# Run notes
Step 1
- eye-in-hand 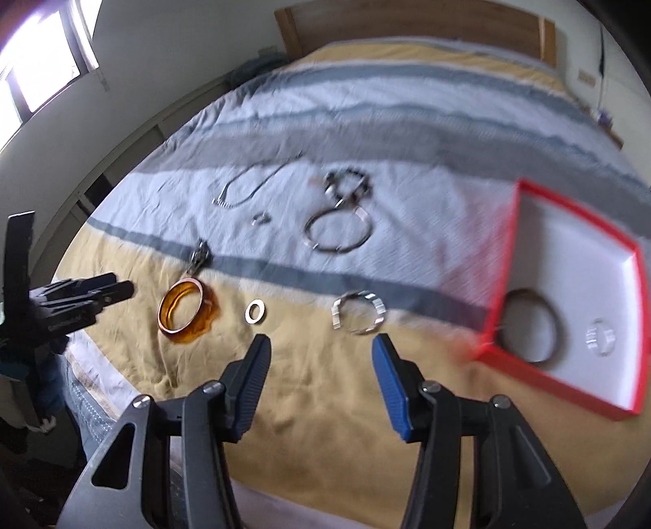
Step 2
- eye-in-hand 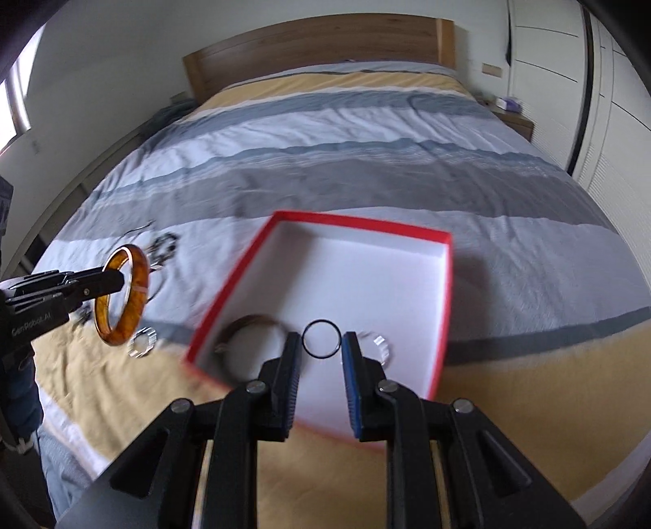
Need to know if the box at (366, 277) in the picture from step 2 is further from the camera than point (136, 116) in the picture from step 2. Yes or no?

no

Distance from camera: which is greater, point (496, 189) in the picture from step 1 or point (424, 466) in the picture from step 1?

Point (496, 189) in the picture from step 1, I'd say.

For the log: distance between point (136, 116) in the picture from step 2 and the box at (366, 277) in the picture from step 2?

Roughly 214.7 centimetres.

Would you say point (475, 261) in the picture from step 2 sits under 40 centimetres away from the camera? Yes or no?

yes

